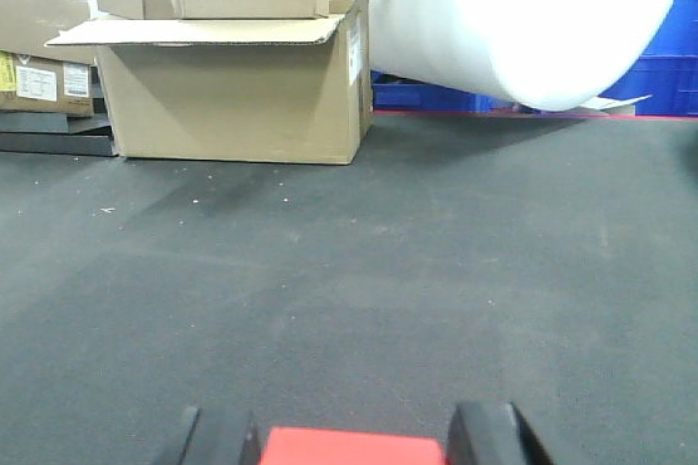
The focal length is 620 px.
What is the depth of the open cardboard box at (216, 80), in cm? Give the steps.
True size: about 47.2 cm
Edge pixels: (101, 80), (369, 80)
Apparent size = 369 - 101 = 268 px
Depth = focal length * true size / apparent size = 620 * 47.2 / 268 = 109.2 cm
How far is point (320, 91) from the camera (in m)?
1.029
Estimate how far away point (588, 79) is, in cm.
112.8
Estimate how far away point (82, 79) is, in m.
1.362
